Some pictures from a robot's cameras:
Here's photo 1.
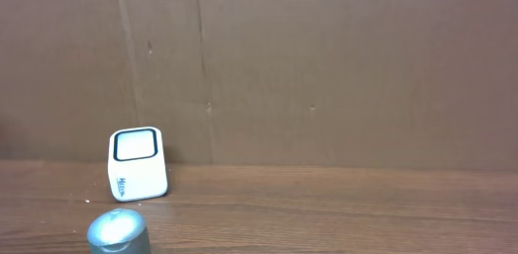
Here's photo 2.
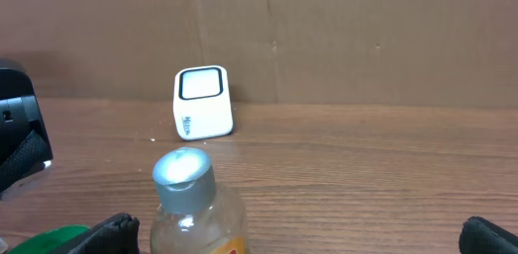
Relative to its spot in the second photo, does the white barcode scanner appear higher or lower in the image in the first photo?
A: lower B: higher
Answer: A
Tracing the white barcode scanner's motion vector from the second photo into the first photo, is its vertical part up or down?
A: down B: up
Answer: A
